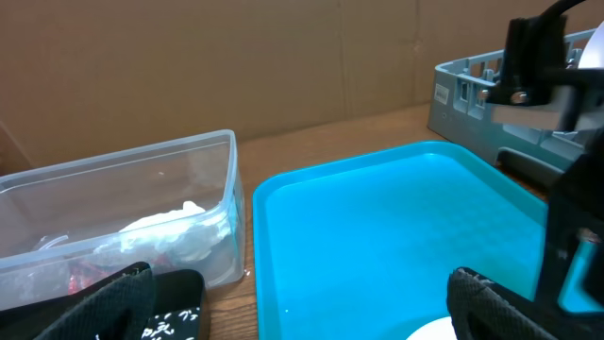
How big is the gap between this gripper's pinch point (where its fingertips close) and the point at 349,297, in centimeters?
20.0

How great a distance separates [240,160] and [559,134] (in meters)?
0.45

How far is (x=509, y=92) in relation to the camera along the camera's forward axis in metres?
0.16

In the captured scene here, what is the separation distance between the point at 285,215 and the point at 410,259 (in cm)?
15.8

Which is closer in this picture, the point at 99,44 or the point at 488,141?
the point at 488,141

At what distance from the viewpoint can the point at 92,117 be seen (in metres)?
0.57

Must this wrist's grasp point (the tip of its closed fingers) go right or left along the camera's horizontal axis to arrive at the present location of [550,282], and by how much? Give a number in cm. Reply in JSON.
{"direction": "right", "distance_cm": 12.1}

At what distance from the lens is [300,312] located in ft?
0.88

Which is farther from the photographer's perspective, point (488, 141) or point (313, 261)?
point (488, 141)

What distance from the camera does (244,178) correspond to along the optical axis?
488 millimetres

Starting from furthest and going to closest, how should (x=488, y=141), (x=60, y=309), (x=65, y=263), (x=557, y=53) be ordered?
(x=488, y=141) → (x=65, y=263) → (x=557, y=53) → (x=60, y=309)

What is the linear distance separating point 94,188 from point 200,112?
23.6 centimetres

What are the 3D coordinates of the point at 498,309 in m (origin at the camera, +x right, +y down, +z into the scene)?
(0.046, 0.033, 0.072)

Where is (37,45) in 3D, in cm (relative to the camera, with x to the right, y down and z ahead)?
(-43.9, -20.7, 50.2)

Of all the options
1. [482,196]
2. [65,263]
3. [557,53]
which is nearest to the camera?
[557,53]

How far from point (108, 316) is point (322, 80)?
21.69 inches

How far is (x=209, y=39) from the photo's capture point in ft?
1.71

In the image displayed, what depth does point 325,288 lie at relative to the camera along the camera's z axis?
0.29 meters

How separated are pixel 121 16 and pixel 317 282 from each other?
0.51 metres

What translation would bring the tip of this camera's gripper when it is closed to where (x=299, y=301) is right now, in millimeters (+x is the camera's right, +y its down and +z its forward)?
(-2, 85, 184)

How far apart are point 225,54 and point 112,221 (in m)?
0.32

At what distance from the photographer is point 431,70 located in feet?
1.97

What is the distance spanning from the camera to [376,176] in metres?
0.43

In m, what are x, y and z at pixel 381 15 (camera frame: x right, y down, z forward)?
(0.138, -0.273, 0.535)

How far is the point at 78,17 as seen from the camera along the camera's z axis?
1.596 ft

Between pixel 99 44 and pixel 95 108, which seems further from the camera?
pixel 95 108

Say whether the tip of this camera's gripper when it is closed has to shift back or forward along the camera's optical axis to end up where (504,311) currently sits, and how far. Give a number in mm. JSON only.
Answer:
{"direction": "back", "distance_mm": 25}
